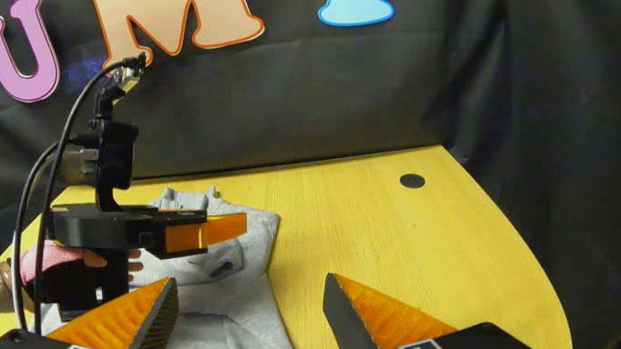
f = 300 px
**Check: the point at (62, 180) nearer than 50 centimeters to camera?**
No

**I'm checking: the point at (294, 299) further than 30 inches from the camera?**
No

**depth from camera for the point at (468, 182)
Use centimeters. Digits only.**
58.6

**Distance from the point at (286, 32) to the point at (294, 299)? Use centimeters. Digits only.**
56.0

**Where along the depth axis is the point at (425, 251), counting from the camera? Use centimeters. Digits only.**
43.5

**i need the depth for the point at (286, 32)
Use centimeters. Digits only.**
55.0

